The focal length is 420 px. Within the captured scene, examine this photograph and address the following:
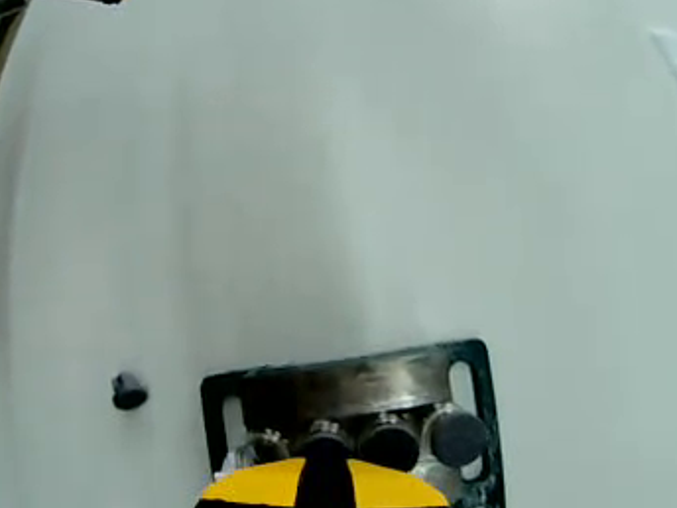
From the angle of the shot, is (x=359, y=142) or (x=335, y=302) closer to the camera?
(x=335, y=302)

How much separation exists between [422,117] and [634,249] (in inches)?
5.88

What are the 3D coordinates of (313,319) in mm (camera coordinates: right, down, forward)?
(-12, 31, 196)

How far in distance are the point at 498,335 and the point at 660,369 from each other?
113 millimetres

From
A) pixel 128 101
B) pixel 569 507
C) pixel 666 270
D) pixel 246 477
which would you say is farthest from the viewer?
pixel 128 101

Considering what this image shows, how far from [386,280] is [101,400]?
0.163 m

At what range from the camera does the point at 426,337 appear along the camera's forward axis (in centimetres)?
19.3

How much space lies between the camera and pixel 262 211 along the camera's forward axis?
0.695 feet

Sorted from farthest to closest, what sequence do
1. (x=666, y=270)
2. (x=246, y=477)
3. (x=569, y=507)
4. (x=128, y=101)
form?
(x=128, y=101) > (x=666, y=270) > (x=569, y=507) > (x=246, y=477)

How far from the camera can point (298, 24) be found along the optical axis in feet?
0.811

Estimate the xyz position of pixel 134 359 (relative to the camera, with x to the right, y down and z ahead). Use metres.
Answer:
(-0.105, 0.054, 0.192)

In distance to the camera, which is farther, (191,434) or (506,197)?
(506,197)

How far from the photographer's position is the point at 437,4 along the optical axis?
0.825 feet

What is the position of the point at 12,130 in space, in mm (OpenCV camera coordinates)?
(-246, -96, 236)

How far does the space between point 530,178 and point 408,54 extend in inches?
4.19

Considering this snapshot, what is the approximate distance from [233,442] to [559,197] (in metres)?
0.215

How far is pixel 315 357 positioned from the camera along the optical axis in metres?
0.191

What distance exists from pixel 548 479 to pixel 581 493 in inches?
1.01

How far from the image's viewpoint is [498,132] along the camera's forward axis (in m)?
0.222

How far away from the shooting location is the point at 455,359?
0.187m

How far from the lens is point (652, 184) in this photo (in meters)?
0.214

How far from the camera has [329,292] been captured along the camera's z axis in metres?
0.200
